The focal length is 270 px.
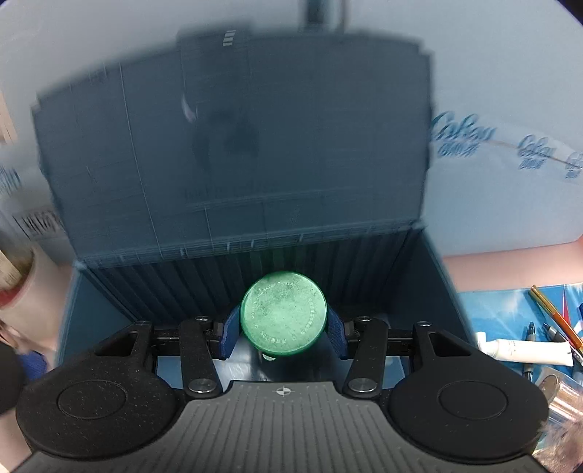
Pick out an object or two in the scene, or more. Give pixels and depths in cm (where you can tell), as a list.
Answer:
- dark blue ribbed storage box [429,291]: 12.8 cm
- round green cream jar [283,318]: 11.9 cm
- white tube [524,351]

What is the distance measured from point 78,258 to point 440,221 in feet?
0.85

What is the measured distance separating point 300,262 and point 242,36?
0.12 meters

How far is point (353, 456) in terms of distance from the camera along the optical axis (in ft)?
0.12

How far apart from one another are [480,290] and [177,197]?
0.880ft

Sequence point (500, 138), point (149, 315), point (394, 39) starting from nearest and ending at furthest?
point (394, 39)
point (500, 138)
point (149, 315)

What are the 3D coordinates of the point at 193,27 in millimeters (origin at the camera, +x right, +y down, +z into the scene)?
(-47, -113, 105)

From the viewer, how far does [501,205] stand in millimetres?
178

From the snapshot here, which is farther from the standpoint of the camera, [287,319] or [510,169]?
[510,169]

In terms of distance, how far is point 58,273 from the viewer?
0.22 meters

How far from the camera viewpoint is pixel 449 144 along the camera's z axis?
138mm

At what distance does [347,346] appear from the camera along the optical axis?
0.307 feet

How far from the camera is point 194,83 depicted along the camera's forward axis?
0.10 meters

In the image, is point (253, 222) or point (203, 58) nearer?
point (203, 58)

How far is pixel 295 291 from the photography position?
0.411ft

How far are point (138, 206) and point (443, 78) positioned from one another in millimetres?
172

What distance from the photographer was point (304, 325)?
4.59 inches

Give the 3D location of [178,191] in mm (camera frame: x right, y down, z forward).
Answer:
(-48, -24, 120)
